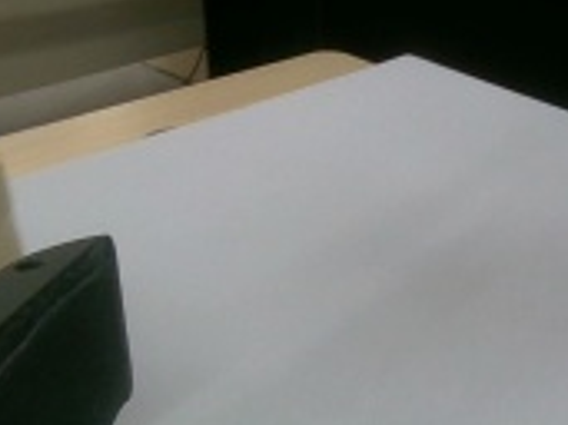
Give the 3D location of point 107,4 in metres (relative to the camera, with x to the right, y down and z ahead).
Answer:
(-0.388, -0.470, 1.711)

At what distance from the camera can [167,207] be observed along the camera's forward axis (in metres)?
0.429

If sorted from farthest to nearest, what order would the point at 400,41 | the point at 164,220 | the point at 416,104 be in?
the point at 400,41
the point at 416,104
the point at 164,220

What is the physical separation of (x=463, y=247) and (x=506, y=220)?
0.043 metres

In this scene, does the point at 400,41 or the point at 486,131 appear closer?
the point at 486,131

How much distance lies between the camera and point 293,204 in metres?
0.436

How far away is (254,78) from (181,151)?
20.1cm

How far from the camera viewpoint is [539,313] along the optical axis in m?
0.343

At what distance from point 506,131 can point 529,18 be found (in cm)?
66.8

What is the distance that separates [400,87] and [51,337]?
0.552 meters

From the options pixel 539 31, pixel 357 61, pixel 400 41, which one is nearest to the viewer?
pixel 357 61

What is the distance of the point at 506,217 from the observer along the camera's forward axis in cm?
42.1

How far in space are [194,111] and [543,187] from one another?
0.944 ft

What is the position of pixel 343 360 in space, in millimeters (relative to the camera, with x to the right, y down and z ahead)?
(27, 65, 318)

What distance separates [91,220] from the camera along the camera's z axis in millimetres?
417

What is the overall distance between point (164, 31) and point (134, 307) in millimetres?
1594

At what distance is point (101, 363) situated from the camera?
0.086 metres

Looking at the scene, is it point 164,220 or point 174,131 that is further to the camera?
point 174,131

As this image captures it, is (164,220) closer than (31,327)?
No

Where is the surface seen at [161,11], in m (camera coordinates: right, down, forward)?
(-0.290, -0.490, 1.824)

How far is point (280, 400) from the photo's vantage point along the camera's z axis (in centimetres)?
29.8

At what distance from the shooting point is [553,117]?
1.815ft

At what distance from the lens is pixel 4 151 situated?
532 mm
